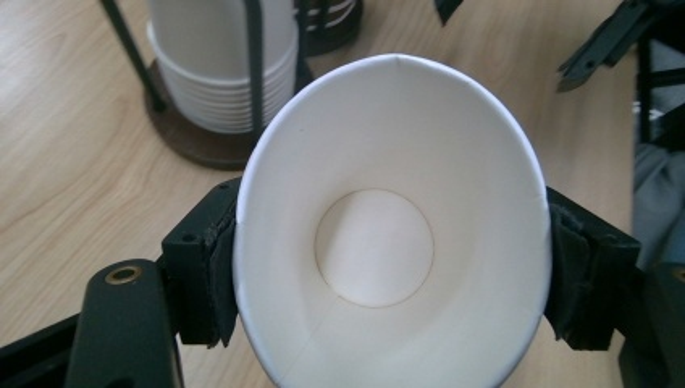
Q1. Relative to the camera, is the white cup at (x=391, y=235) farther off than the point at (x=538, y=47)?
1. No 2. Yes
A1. 1

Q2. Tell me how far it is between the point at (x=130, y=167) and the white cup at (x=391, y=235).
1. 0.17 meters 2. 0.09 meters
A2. 1

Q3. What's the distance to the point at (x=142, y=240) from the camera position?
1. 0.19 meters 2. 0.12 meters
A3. 1

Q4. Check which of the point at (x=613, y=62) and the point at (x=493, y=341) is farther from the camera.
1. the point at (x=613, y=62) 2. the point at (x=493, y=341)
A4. 1

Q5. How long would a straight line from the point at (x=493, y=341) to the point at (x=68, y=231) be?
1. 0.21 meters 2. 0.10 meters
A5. 1

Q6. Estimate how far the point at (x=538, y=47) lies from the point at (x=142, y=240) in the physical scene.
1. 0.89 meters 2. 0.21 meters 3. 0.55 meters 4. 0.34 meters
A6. 4

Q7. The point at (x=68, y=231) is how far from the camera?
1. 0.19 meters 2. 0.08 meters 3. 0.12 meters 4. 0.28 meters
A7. 1

